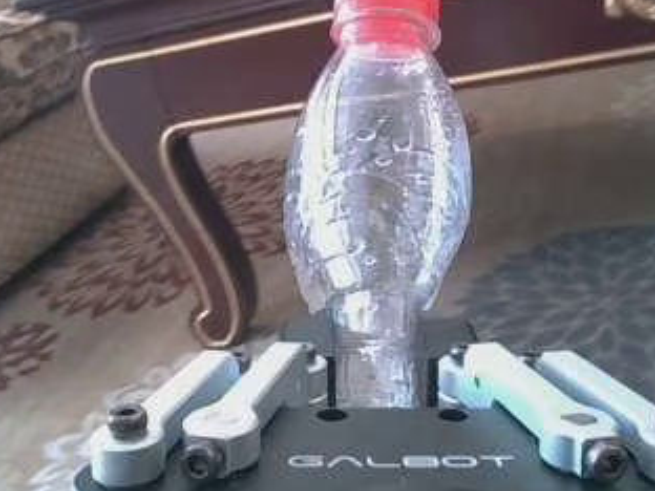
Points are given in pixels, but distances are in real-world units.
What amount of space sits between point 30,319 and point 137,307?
0.198 metres

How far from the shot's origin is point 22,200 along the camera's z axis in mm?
1433

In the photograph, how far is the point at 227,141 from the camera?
1919 millimetres

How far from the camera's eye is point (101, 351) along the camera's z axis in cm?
119.7

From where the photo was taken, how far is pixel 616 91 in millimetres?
1543

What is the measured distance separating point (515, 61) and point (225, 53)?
31.1 centimetres

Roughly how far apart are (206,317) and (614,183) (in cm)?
62.2

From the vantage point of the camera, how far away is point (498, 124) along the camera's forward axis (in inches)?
61.14

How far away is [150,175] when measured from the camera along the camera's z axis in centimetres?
100.9

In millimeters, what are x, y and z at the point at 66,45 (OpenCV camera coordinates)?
(-467, -359, 1439)

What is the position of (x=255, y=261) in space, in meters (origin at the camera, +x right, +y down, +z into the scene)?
(-0.114, 0.022, 1.317)

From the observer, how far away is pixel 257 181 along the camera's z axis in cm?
163.5

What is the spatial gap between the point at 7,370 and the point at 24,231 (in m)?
0.303

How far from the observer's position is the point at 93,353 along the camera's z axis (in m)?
1.198

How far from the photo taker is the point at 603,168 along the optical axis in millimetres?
1264

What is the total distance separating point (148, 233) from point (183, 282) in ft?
0.861

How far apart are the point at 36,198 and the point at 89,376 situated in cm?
46.0

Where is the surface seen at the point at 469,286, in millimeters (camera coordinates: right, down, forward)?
(183, 51, 1073)
